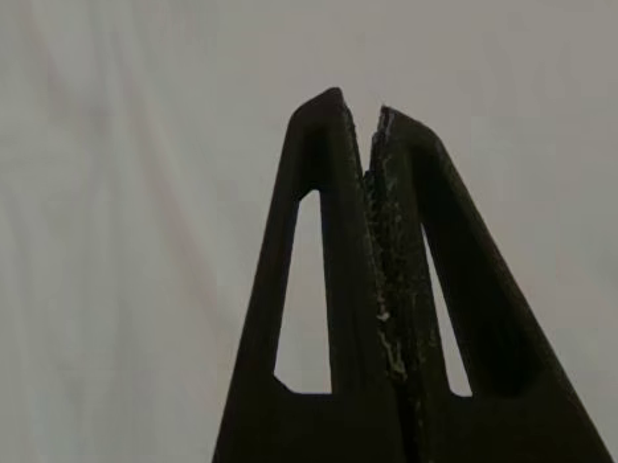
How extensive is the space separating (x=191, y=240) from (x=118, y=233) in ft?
0.124

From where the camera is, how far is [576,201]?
38.4cm

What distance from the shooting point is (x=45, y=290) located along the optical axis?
1.361 ft

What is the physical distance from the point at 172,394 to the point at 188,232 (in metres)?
0.077

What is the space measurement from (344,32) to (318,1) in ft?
0.098

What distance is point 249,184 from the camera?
16.17 inches

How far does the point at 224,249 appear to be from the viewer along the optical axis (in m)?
0.395

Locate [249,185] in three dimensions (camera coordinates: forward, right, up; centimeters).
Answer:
(41.1, -2.9, 2.2)

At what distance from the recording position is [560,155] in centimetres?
39.9

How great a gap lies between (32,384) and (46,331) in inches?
1.01

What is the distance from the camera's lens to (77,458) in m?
0.372

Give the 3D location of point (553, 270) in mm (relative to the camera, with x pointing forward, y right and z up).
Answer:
(369, 104, -16)

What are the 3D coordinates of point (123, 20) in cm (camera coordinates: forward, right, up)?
(48.6, -10.7, 12.2)

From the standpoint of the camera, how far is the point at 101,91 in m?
0.469

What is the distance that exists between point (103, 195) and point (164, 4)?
0.425 ft

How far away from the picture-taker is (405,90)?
433mm

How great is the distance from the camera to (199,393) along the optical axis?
0.362 meters

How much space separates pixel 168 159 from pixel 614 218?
21.1 cm
